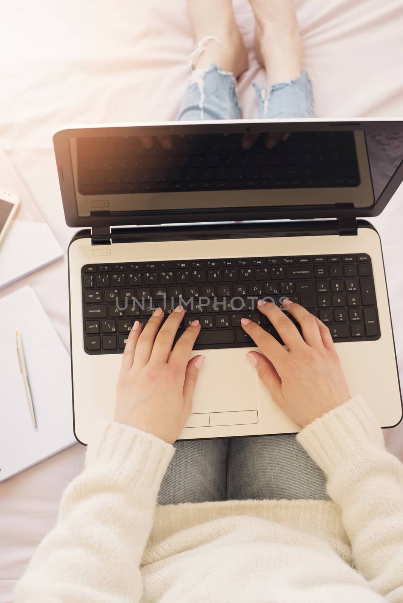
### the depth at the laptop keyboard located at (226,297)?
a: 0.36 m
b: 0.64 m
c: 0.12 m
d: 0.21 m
b: 0.64 m

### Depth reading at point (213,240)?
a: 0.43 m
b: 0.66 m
b: 0.66 m

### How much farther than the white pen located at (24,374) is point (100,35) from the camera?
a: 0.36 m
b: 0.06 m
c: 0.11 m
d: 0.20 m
c: 0.11 m

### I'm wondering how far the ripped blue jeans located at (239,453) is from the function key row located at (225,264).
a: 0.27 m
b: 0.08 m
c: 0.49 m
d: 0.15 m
a: 0.27 m

